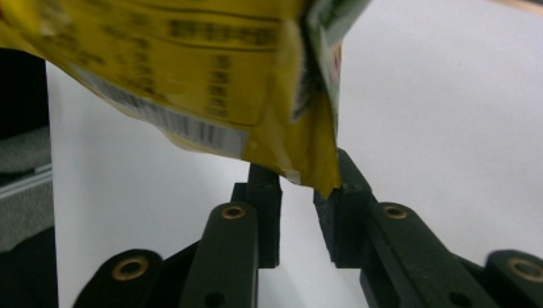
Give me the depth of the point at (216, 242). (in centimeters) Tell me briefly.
Approximately 6.1 centimetres.
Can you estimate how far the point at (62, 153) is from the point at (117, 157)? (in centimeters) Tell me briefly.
That's roughly 4.4 centimetres.
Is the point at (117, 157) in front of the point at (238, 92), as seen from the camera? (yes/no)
no
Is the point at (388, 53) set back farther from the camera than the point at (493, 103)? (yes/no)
yes
